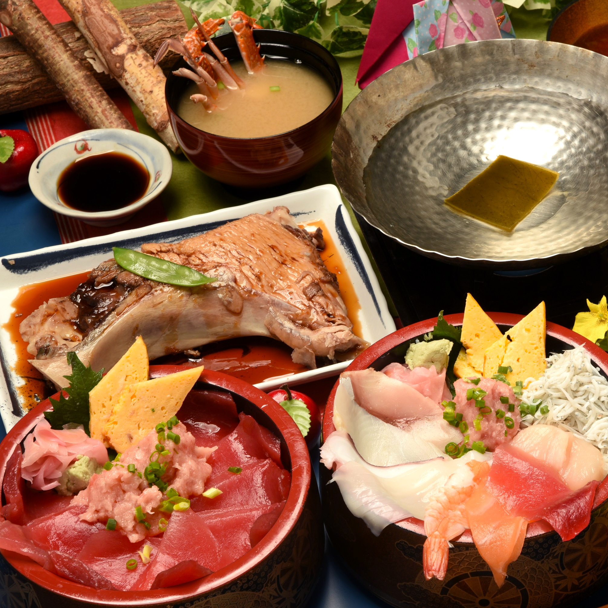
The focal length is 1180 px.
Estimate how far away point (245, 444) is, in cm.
62.4
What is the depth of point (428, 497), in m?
0.584
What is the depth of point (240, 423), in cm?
62.6
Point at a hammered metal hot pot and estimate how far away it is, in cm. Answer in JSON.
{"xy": [510, 121], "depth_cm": 78.7}
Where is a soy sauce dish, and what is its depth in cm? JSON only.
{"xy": [95, 161], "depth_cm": 84.0}
